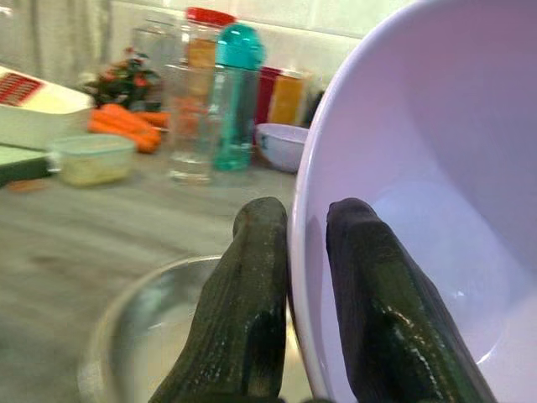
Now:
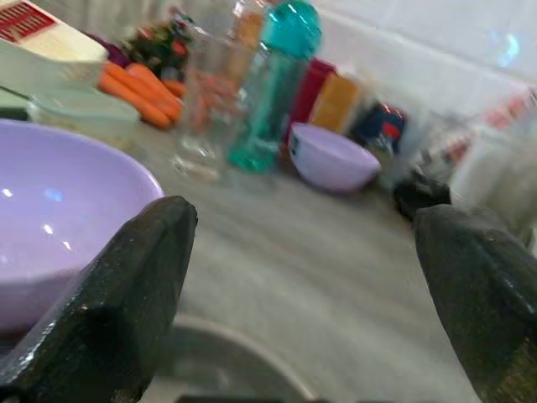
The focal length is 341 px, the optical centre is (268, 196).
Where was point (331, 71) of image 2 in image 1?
[278, 75]
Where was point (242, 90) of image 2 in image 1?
[213, 105]
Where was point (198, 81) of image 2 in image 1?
[174, 105]
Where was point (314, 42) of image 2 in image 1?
[260, 55]
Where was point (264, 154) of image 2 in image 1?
[240, 154]
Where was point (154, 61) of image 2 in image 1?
[122, 98]
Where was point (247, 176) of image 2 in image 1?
[231, 175]
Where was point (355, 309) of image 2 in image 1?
hidden
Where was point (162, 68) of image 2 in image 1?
[129, 103]
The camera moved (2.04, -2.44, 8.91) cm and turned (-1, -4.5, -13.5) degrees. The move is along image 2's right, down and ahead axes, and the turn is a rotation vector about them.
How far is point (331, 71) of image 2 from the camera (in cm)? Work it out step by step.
Same point in image 1: (278, 75)
Lens distortion: small
With the camera's turn undone = (278, 75) rotated by (1, 4.5, 13.5) degrees = (334, 76)
Disparity in y = 76 - 71 = 5 px, too small to triangulate
Depth ≈ 56.5 cm
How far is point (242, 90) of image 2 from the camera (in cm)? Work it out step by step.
Same point in image 1: (213, 105)
Lens distortion: small
With the camera's turn undone = (213, 105) rotated by (1, 4.5, 13.5) degrees = (263, 92)
Disparity in x = 263 - 242 = 21 px
Pixels from centre = 263 - 268 = -5 px
Depth = (focal length * move right - pixels from centre * move ahead) / disparity = (341 * 2.04 - (-5) * 8.91) / 21 = (695.64 - (-44.55)) / 21 = 740.19 / 21 = 35.2 cm
